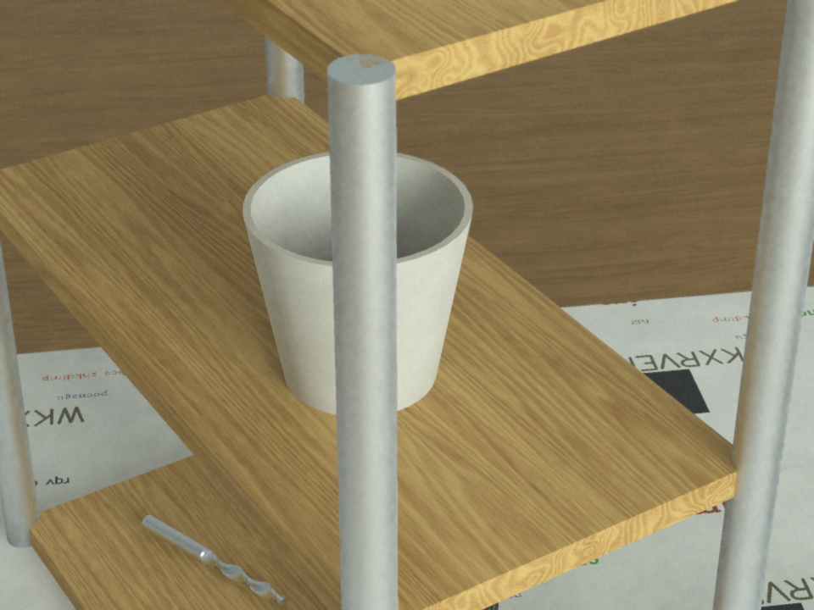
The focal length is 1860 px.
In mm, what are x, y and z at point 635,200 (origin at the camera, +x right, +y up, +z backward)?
(343, 157, -2792)

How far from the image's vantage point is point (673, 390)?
1.10 meters

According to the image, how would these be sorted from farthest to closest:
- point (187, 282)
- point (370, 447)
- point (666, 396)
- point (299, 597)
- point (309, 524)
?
point (299, 597), point (187, 282), point (666, 396), point (309, 524), point (370, 447)

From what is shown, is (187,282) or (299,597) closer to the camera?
(187,282)

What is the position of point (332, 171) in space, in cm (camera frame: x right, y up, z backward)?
(-2.1, 3.7, -51.6)

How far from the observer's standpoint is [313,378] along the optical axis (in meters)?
0.71

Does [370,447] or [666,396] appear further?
[666,396]

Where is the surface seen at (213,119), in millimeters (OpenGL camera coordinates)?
(-96, 92, -919)

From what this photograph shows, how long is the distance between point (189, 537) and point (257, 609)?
0.199ft

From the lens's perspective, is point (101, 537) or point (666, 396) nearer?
point (666, 396)

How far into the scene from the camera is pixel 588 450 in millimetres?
700

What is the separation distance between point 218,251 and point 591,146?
2.16 meters

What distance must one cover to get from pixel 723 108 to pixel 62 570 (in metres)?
2.25

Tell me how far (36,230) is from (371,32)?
0.35 meters

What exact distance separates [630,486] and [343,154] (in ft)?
0.74

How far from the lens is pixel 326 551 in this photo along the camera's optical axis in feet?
2.14

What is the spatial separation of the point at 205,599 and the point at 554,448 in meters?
0.30

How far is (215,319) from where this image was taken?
773mm

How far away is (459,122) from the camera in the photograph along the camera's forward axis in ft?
9.83

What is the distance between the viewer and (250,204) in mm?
700

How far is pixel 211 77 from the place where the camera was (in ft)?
10.27

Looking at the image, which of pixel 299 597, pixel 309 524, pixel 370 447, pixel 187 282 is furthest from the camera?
pixel 299 597

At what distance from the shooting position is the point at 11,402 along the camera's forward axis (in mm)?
934
